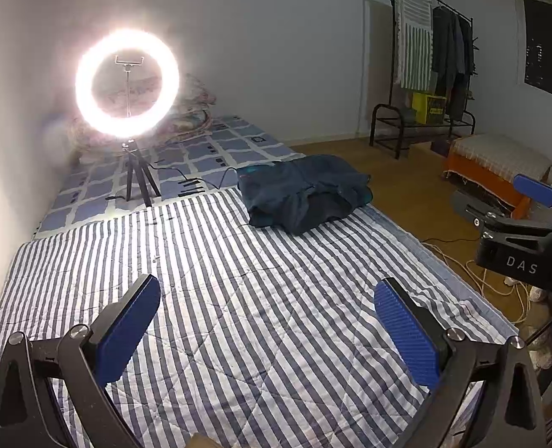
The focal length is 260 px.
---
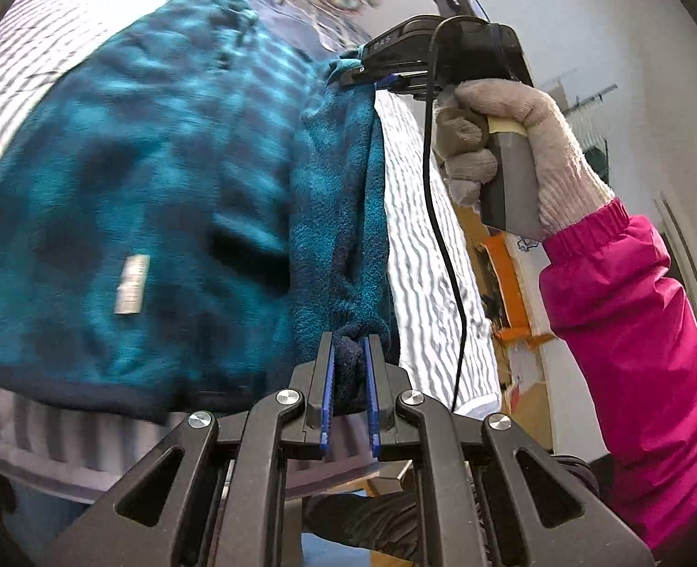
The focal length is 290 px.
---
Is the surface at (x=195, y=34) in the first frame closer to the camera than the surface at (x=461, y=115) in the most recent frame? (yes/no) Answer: no
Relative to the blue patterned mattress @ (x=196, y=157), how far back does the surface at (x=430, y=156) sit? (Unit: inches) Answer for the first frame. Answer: 34.7 in
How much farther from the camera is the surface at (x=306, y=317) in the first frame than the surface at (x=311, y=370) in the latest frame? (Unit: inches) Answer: 12.6 in
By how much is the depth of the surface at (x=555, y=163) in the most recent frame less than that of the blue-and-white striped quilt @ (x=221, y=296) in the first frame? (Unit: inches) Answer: 13.0 in
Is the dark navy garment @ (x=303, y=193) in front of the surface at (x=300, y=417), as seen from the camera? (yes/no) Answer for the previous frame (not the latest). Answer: no
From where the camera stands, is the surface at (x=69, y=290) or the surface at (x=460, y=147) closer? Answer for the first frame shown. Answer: the surface at (x=69, y=290)
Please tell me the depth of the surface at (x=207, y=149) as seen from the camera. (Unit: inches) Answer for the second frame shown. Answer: 5.9 in
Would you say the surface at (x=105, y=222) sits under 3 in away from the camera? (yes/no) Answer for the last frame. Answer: no
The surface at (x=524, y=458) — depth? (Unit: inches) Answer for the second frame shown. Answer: 2.0 in
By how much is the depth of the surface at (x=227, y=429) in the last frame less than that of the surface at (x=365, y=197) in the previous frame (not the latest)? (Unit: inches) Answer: 22.5 in
